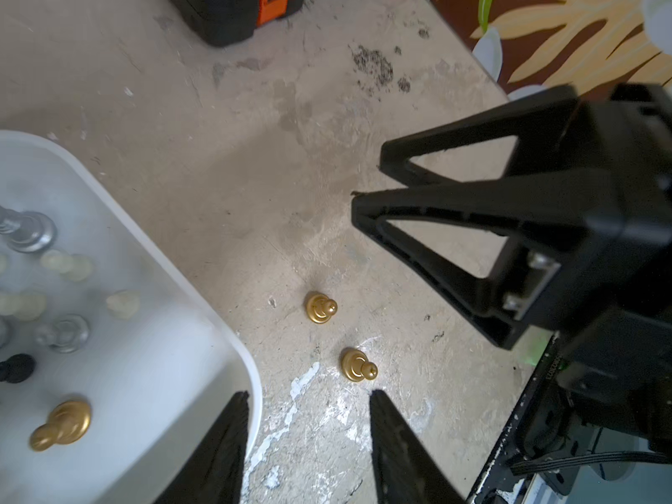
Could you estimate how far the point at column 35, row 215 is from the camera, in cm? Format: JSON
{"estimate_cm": 18.6}
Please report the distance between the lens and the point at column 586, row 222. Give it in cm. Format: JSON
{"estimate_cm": 7.6}
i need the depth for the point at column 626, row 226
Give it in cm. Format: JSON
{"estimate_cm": 7.4}
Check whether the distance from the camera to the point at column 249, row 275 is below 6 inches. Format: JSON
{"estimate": false}
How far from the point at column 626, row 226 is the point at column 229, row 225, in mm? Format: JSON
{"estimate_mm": 244}
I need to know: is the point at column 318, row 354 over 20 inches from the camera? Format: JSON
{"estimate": false}
